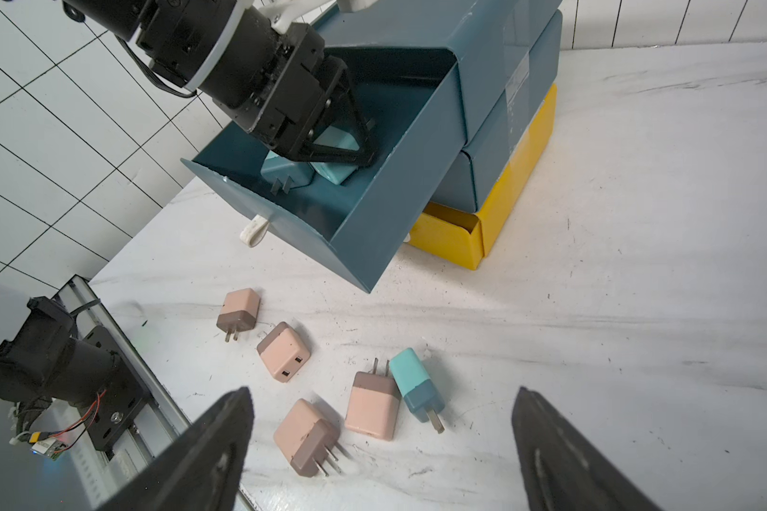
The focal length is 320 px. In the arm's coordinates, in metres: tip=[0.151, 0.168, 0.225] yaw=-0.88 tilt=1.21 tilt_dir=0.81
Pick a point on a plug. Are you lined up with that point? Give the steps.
Plug: at (423, 401)
Spot straight below the gripper: (470, 487)
Offset right in the picture ≈ -0.025 m
Offset up in the picture ≈ 0.049 m
Picture right, in the arm's axes = (cos(yaw), sin(yaw)) = (cos(-0.88), sin(-0.88)) = (0.637, -0.771)
Picture up, in the arm's axes = (-sin(yaw), cos(yaw)) = (0.771, 0.637)
Move = offset right · picture right + offset up · picture up = -0.025 · (0.637, -0.771) + 0.049 · (0.771, 0.637) = (0.022, 0.050) m
Goal = tip + move = (0.151, 0.168) + (0.022, 0.050) = (0.173, 0.218) m
Length of the move = √(0.022² + 0.050²) = 0.055 m
Lined up (within 0.02 m)? 0.055 ≥ 0.02, so no
